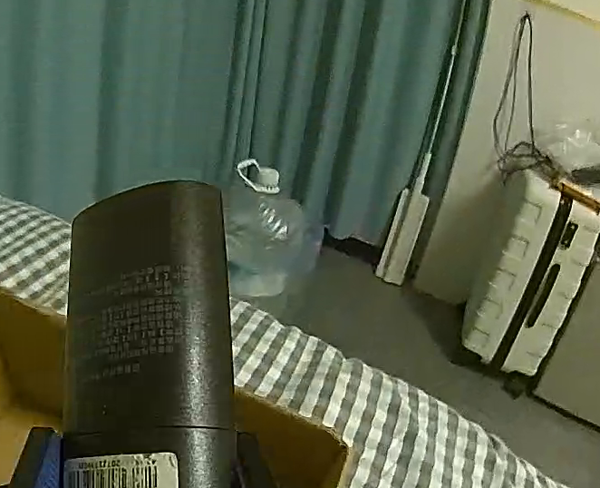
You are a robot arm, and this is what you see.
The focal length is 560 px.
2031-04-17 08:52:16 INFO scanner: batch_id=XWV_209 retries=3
**Out of the black cylindrical bottle located at (150, 416) and the point at (549, 296), which one is the farther away?**
The point at (549, 296).

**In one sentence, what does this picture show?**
A black container with printed text and a barcode label is held up close to the camera above a cardboard box, with a room behind it.

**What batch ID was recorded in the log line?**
The batch ID recorded was XWV_209.

**The point at (18, 59) — depth? Answer in centimetres. Round it.**
Roughly 116 cm.

**What distance is the point at (415, 84) from the camera at? Answer in centimetres. Round it.**
Roughly 194 cm.

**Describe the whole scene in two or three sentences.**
A dark container with small printed text stands in the foreground, in front of an open cardboard box on a grey and white checked cloth. Behind it, a large clear plastic jug with a white handle sits near teal curtains. On the right, a white suitcase stands by the wall with cables and a plastic bag on top.

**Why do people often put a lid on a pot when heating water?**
A lid traps heat and steam, so the water boils sooner and uses less energy.

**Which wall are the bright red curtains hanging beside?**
The curtains aren't red; they are teal, and they hang beside the pale wall on the right.

